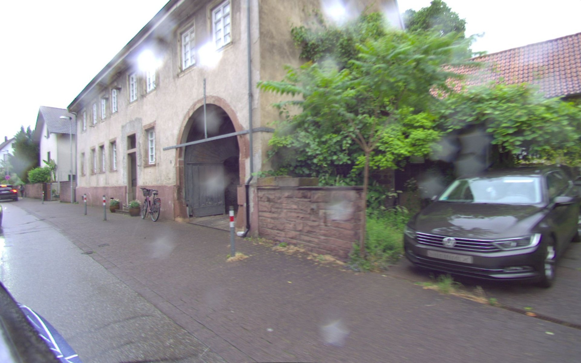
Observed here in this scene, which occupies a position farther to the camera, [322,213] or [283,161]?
[283,161]

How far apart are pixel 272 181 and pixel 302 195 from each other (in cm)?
105

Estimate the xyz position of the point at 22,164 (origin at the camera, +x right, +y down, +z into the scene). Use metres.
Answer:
(-29.97, -1.78, 34.39)

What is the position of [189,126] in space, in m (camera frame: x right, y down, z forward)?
(-3.31, -1.80, 10.32)

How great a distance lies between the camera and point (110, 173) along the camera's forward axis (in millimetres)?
16135

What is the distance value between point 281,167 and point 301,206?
195 cm

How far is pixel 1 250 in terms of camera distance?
22.7 ft

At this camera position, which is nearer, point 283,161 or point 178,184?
point 283,161

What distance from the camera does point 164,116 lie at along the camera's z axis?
11.2 meters

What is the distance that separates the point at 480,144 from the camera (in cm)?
842

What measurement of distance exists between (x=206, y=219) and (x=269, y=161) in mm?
4114

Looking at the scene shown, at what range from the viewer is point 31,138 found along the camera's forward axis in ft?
118

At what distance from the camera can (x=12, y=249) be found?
22.5 ft

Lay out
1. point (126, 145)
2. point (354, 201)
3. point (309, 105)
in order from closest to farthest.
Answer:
point (309, 105) < point (354, 201) < point (126, 145)

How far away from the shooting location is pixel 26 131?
35.7m

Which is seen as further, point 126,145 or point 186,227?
point 126,145

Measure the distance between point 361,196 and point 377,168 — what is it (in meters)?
3.97

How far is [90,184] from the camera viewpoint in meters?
19.1

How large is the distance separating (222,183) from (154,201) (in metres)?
2.46

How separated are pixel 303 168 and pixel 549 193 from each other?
188 inches

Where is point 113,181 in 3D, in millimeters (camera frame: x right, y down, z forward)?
(-8900, 28, 15624)

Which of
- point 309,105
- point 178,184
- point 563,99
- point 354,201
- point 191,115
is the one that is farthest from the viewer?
point 178,184

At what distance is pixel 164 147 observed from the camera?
36.7 ft
